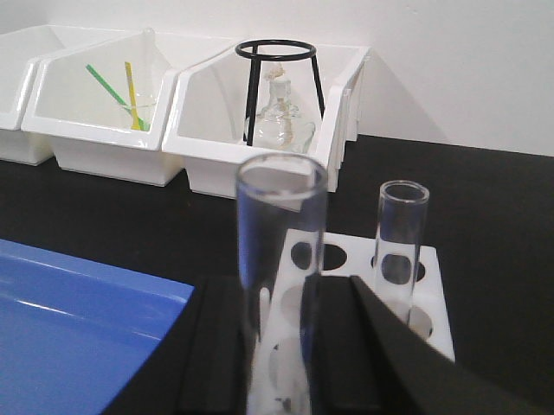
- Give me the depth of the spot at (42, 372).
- 24.9 cm
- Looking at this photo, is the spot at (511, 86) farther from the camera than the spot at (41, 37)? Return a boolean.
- false
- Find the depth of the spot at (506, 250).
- 35.4 cm
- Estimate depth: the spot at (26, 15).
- 64.5 cm
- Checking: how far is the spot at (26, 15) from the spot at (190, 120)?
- 42.2 cm
